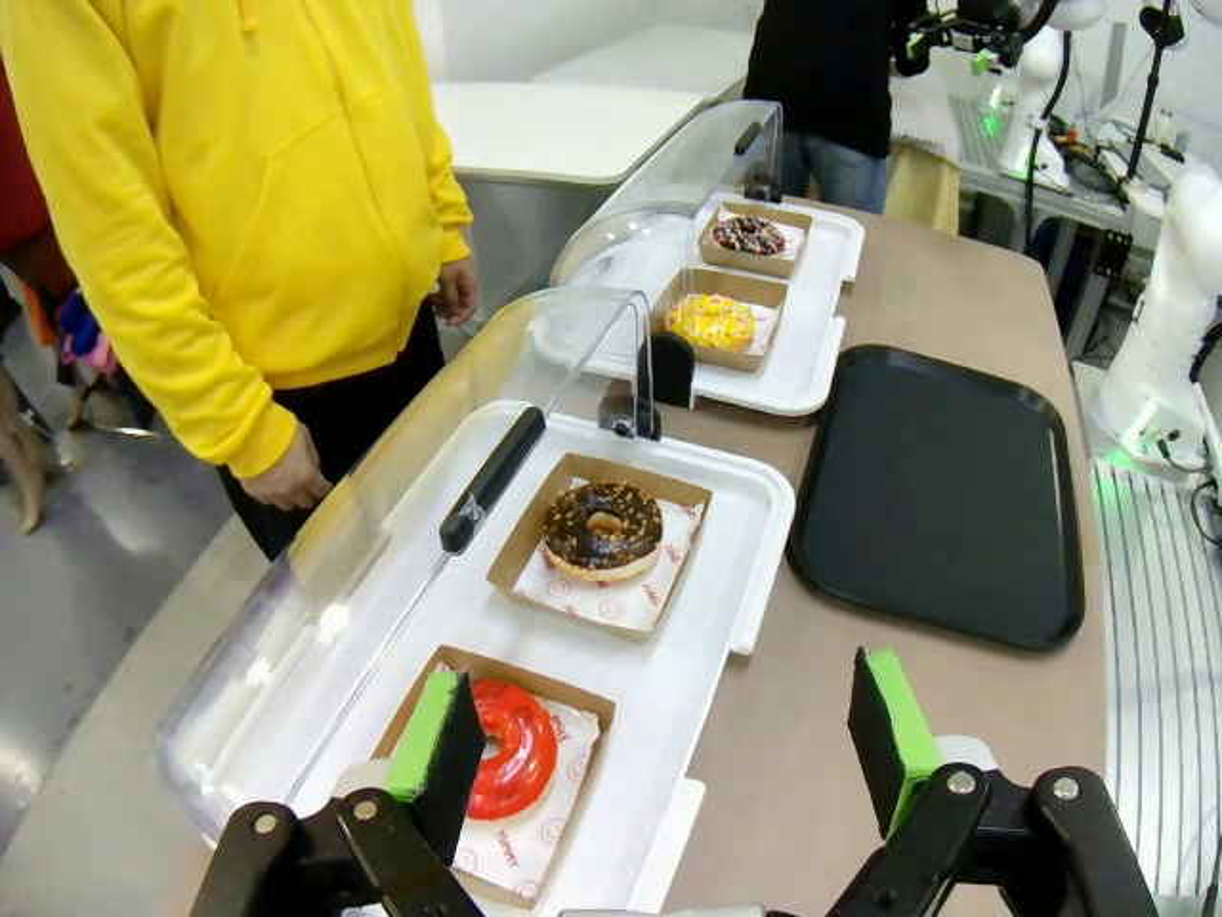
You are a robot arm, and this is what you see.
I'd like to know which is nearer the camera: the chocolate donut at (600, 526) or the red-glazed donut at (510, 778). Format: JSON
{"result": "red-glazed donut"}

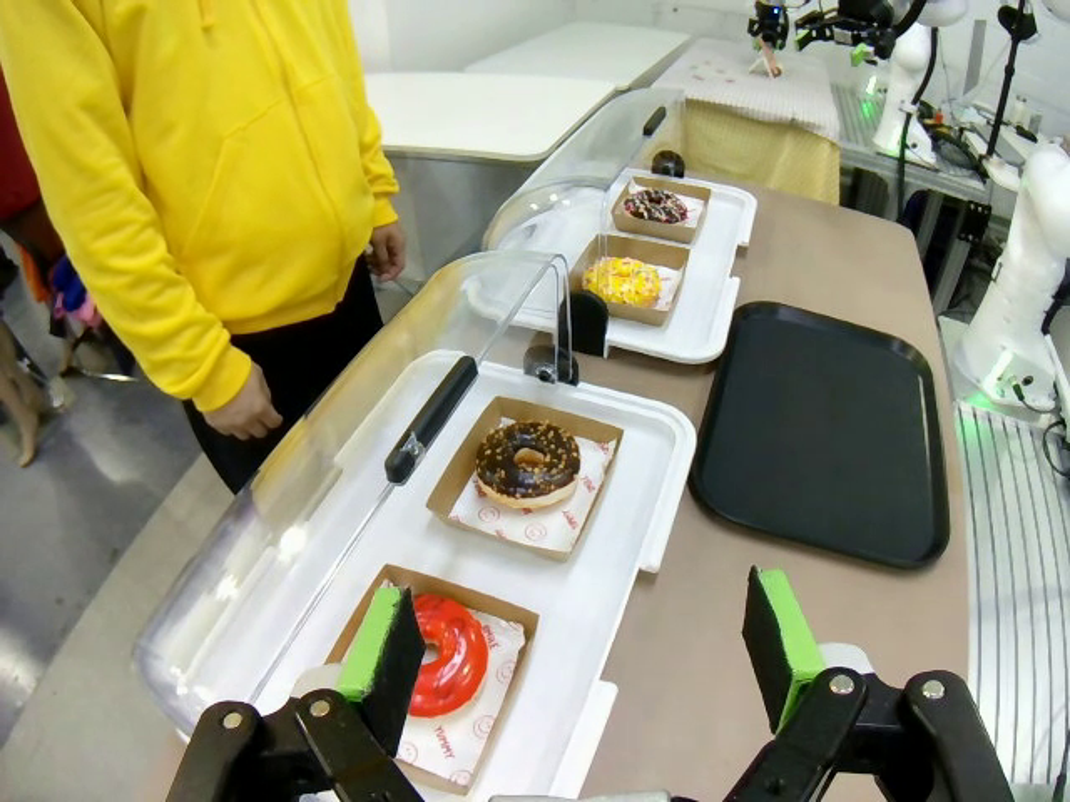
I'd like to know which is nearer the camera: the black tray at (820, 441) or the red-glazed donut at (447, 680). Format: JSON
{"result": "red-glazed donut"}

